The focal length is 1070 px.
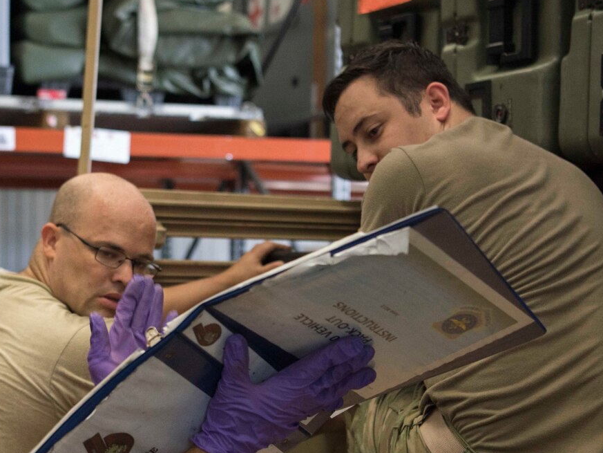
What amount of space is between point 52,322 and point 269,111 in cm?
445

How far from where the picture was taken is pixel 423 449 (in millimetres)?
2287

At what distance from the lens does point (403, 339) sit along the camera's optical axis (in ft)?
4.61

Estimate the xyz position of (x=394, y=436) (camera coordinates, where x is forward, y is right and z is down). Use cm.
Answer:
(240, 21, 47)

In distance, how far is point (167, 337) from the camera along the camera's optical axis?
1.26m

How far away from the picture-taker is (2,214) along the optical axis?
25.2 ft

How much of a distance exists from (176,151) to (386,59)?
264 centimetres

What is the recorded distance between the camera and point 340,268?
4.09 ft

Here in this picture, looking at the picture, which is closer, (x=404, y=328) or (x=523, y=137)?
(x=404, y=328)

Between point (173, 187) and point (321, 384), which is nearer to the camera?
point (321, 384)

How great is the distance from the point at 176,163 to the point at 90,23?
8.53 feet

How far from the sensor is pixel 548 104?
298cm

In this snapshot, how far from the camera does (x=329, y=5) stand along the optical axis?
5973mm

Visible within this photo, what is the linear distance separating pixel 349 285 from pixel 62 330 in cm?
121

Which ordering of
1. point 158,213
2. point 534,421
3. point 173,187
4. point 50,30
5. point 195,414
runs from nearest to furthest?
point 195,414, point 534,421, point 158,213, point 50,30, point 173,187

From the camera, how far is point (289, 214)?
10.0 feet

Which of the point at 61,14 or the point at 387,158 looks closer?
the point at 387,158

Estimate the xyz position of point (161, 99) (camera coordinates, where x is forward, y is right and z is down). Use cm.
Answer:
(529, -70, -63)

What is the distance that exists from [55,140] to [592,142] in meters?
2.82

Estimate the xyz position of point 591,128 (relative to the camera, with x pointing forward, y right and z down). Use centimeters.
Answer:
(283, 74, -25)

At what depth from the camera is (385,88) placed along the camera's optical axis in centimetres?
264

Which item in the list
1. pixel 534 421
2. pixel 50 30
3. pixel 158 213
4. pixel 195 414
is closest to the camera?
pixel 195 414

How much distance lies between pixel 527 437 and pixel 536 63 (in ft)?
4.14
